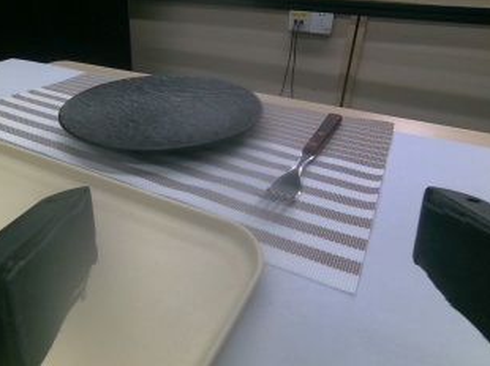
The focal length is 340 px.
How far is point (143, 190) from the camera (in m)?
0.247
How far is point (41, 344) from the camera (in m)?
0.064
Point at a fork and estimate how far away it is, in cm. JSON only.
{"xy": [304, 156], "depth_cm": 31.1}
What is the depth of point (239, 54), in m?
1.505
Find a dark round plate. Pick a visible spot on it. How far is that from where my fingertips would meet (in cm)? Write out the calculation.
Where the fingertips would meet: at (250, 196), depth ≈ 11.2 cm
Dark round plate: at (158, 111), depth ≈ 38.8 cm
Forward = object depth - fingertip depth = 38.8 - 11.2 = 27.6 cm
Right of the fingertips ≈ -8.2 cm
Down from the fingertips ≈ -8.0 cm
Total distance = √(forward² + right² + down²) = √(27.6² + (-8.2)² + (-8.0)²) = 29.9 cm
